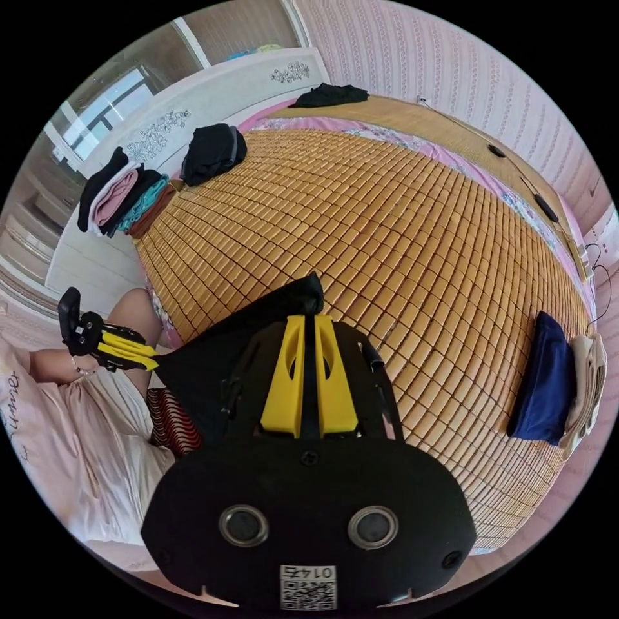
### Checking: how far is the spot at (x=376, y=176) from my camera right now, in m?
Around 0.448 m

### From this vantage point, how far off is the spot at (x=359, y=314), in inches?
Around 13.6 in

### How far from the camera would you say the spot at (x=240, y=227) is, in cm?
Around 48.0 cm

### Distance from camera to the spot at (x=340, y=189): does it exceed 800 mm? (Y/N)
N

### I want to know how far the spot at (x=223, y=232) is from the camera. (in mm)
Around 488 mm

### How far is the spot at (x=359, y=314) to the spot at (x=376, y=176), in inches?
Around 18.3 in

